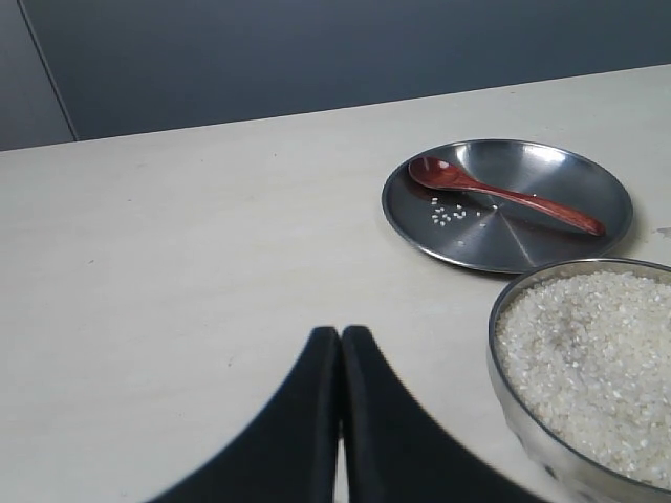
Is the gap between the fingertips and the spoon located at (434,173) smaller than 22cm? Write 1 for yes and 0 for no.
0
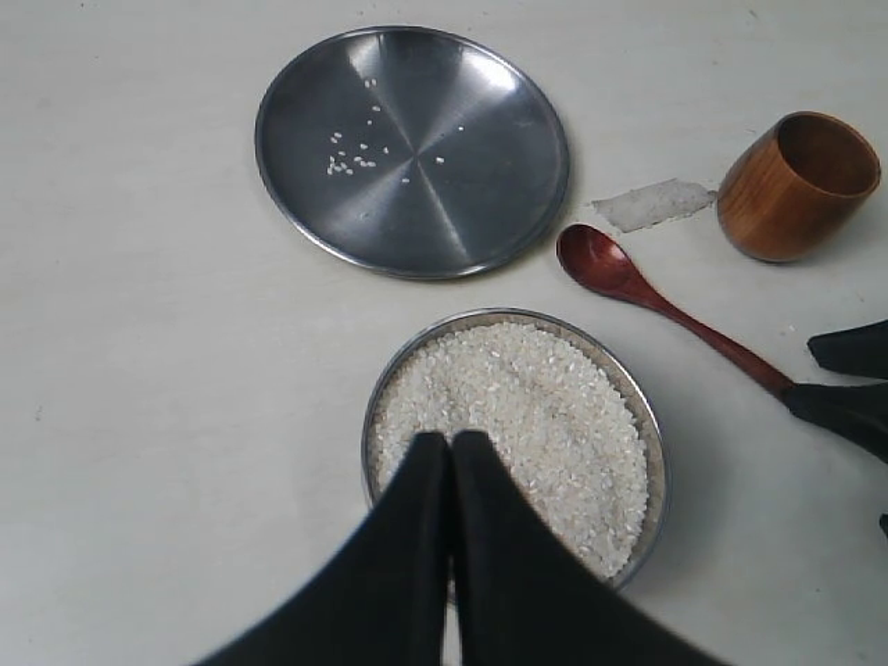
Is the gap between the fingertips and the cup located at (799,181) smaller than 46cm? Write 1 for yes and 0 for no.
1
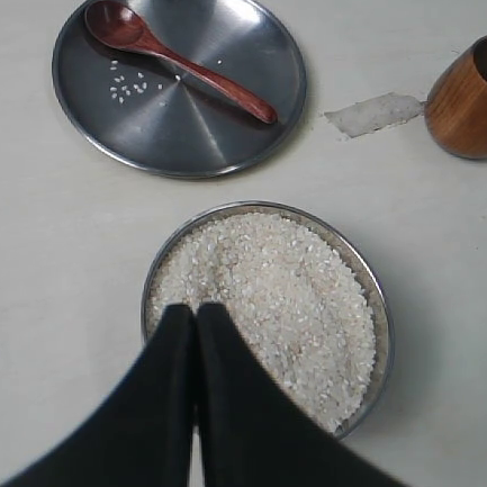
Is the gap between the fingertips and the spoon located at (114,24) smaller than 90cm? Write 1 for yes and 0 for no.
1
